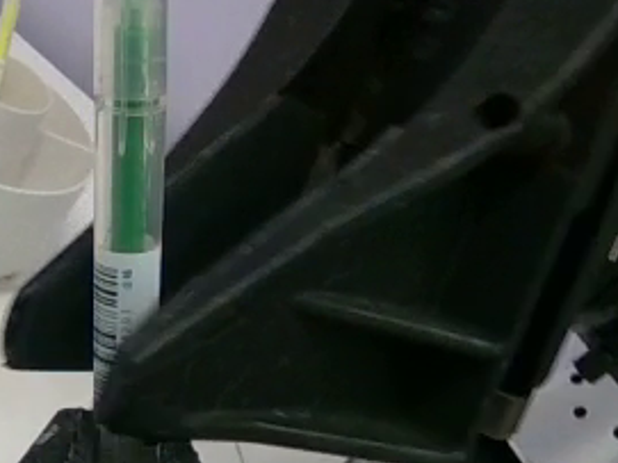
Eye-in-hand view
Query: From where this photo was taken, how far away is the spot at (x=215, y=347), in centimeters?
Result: about 12.9 cm
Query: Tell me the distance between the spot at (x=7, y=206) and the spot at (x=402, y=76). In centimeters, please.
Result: about 35.9 cm
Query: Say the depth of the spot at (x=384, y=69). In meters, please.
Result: about 0.195 m
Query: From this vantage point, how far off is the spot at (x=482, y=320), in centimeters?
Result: about 16.9 cm
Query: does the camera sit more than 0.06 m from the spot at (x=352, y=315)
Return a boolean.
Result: true
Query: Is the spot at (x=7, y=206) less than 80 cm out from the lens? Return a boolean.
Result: true
